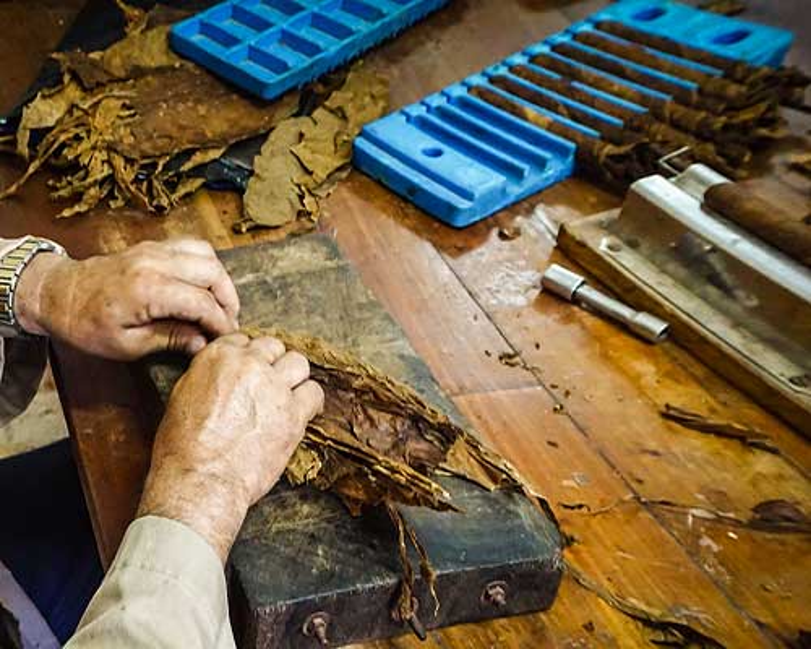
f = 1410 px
<question>Hey, how wide's the bundle of tobacco leaves at column 386, row 450, in cm? Roughly is fine.</question>
<answer>9 centimetres</answer>
<question>Quick one: the blue plastic cigar mold at column 461, row 156 or the bundle of tobacco leaves at column 386, row 450, which is farther out from the camera?</question>
<answer>the blue plastic cigar mold</answer>
<question>I'm wondering whether the metal rod at column 602, row 304 is less wide than 3 centimetres. (Y/N)</question>
<answer>Y</answer>
